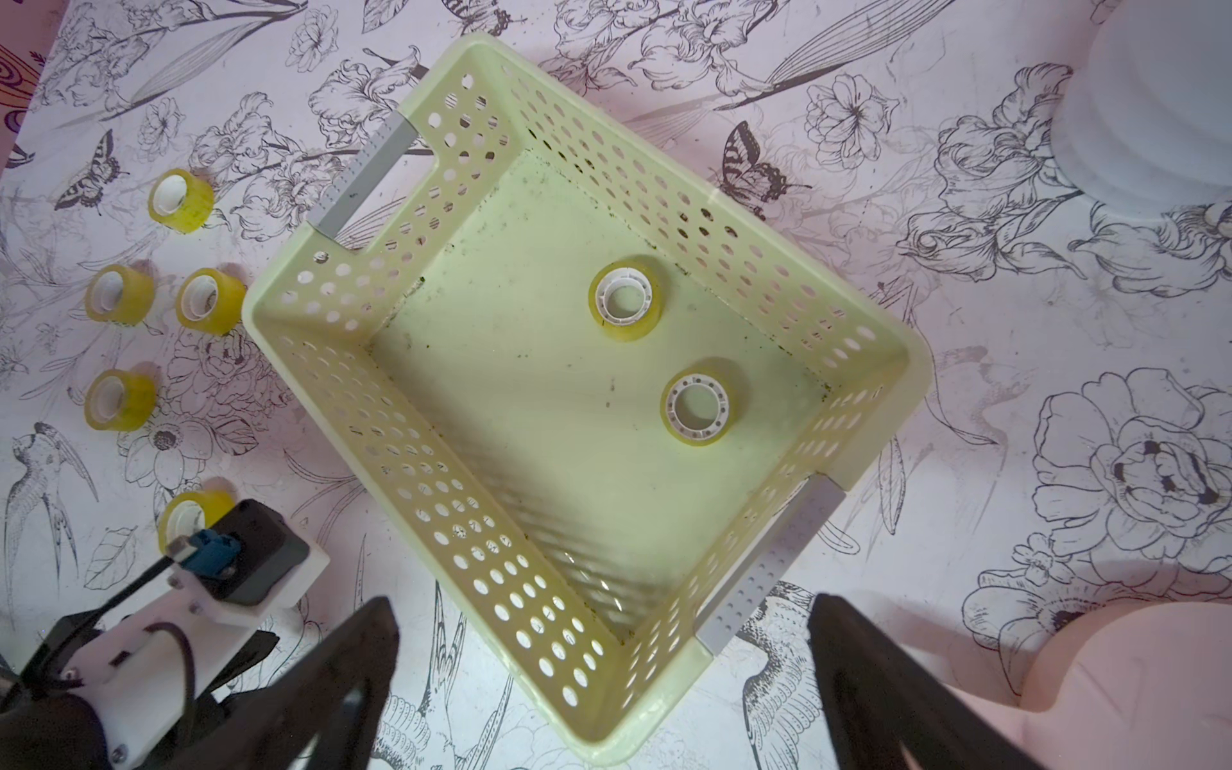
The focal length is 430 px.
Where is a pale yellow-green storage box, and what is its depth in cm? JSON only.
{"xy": [605, 541], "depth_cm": 26.4}
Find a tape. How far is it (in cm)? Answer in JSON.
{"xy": [122, 287], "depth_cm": 38.1}
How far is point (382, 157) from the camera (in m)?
0.25
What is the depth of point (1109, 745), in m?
0.20
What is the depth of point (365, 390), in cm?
28.0
